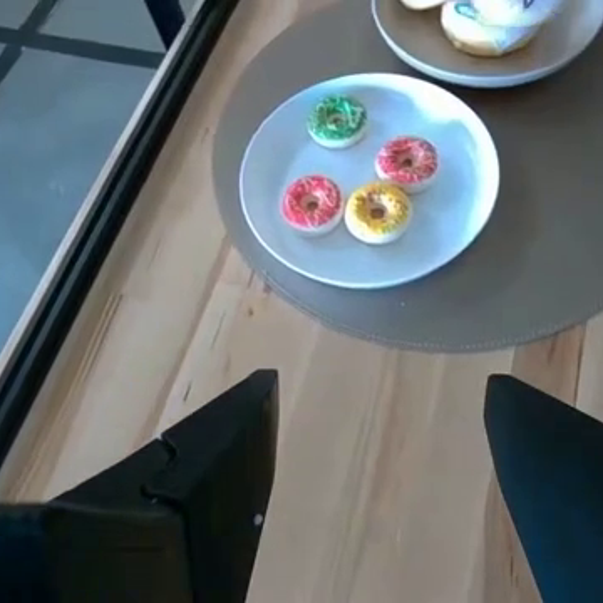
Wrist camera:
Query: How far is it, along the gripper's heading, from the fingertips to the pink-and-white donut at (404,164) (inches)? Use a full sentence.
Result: For the fingertips to be even with the pink-and-white donut at (404,164), the arm must advance 13.8in.
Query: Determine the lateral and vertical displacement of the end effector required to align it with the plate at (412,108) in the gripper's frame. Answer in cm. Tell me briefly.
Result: Move the gripper 4.7cm right and 5.8cm up.
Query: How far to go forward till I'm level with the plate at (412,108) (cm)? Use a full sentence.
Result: The approach depth from the fingertips to the plate at (412,108) is about 39.5cm.
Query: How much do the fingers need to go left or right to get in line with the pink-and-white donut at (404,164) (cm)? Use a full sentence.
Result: Relative to the jaws, the side-to-side position of the pink-and-white donut at (404,164) is 3.7cm right.
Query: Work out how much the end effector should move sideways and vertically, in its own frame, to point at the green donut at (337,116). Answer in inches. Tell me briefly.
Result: Go 0.7in left and 2.0in up.
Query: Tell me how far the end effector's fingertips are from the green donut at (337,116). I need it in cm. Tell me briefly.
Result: The green donut at (337,116) lies roughly 38.9cm from the fingertips.
